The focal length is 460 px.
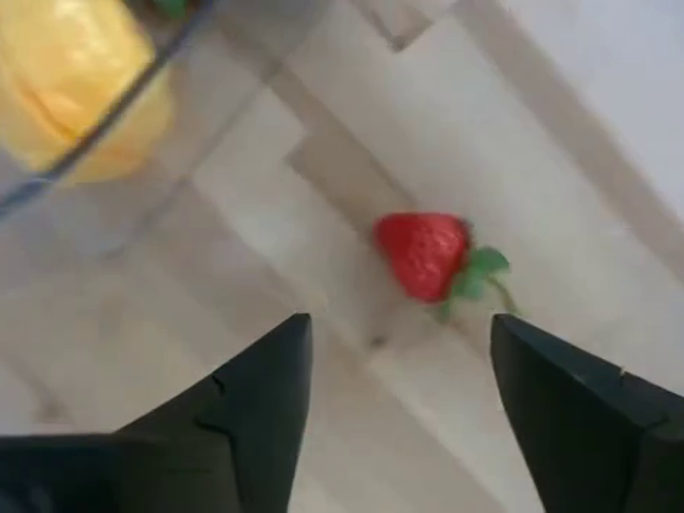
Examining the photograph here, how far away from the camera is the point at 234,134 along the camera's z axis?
6.67 inches

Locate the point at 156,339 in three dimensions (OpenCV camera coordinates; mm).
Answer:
(-67, 30, 171)

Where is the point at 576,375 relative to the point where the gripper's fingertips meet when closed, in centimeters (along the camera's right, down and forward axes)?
(2.0, 0.0, -3.7)

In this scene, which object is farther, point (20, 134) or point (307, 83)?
point (307, 83)

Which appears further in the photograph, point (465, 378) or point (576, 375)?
point (465, 378)

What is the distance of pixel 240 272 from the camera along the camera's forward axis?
17.1cm

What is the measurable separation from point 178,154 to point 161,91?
0.099 feet

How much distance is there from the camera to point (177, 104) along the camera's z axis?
0.168 metres

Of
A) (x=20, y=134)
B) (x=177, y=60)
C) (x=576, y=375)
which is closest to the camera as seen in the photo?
(x=576, y=375)

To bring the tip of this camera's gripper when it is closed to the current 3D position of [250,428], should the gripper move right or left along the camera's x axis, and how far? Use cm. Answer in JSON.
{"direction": "left", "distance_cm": 3.0}

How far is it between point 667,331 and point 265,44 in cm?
19.3

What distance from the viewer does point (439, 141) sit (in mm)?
173

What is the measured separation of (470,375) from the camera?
177mm

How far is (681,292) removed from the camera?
17.9cm

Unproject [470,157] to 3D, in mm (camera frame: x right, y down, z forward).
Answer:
(49, -38, 173)

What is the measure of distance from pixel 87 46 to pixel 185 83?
0.154 ft

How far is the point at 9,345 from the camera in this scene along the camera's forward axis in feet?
0.554

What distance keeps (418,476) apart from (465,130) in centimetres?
13.4

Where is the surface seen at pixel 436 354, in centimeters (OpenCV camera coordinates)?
(3.7, 3.7, 17.6)

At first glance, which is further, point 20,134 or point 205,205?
point 205,205

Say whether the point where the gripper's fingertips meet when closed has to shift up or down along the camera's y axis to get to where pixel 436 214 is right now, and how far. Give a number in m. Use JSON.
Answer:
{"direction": "up", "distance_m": 0.034}

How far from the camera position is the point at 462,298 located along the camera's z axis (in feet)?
0.576

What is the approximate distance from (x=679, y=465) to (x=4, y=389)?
19.8 cm

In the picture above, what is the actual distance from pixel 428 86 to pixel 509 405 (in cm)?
12.2

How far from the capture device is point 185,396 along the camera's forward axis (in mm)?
68

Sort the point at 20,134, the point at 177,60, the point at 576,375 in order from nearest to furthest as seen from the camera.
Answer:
the point at 576,375
the point at 20,134
the point at 177,60

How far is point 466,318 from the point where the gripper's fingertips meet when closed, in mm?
75
